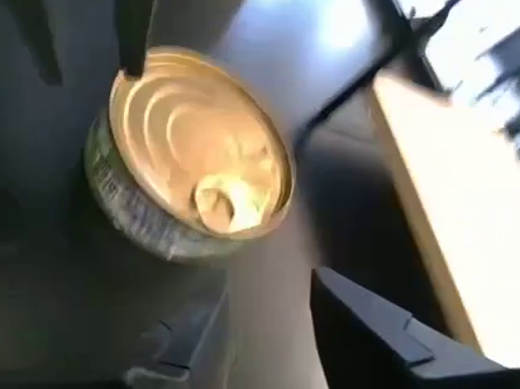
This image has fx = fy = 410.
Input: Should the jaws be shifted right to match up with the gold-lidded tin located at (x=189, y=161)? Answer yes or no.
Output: No
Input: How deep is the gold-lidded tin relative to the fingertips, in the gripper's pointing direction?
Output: About 2.2 inches.
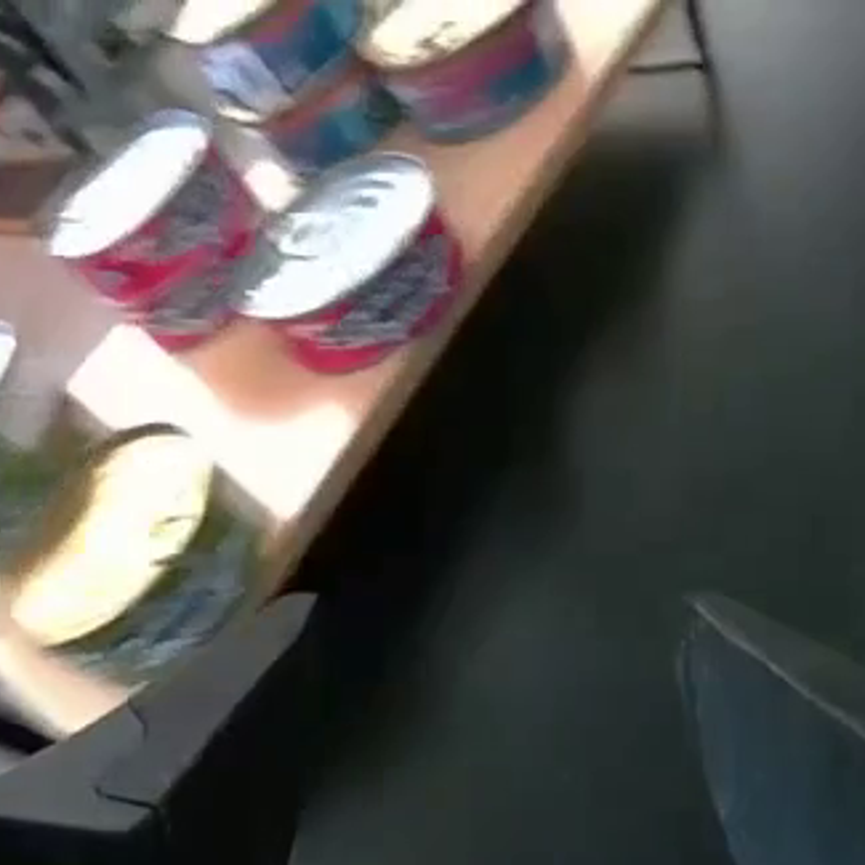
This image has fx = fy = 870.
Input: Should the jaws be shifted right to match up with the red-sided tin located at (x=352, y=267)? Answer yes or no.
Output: No
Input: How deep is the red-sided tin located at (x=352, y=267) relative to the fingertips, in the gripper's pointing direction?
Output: About 8.4 inches.
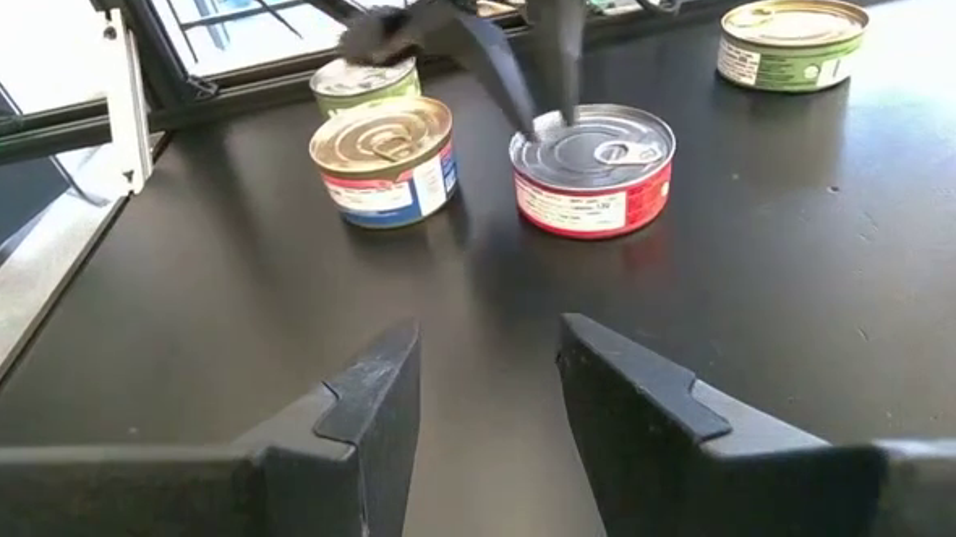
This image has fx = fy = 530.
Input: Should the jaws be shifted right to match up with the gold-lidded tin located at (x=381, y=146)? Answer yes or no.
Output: No
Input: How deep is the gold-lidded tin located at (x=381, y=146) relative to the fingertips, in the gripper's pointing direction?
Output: About 8.1 inches.
